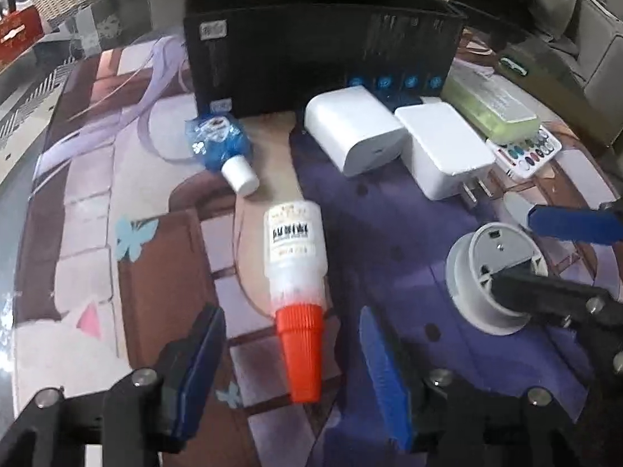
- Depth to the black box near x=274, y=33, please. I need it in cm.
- 16.1 centimeters
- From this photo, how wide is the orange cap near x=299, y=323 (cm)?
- 1.4 centimeters
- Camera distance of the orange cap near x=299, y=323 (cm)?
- 12.0 centimeters
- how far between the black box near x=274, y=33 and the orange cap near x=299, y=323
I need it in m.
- 0.142 meters
